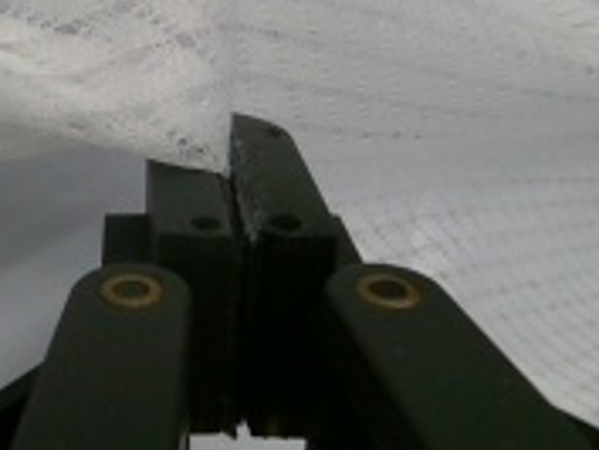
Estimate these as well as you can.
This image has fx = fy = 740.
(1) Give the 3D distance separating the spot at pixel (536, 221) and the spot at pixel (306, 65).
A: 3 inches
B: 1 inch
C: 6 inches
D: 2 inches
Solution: A
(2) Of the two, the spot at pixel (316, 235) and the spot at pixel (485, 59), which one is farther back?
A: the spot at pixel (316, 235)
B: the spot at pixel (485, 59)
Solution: B
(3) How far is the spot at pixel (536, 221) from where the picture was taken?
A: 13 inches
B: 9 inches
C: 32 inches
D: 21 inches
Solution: B
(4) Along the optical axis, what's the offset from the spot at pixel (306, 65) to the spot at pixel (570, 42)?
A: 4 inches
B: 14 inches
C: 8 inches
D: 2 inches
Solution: D
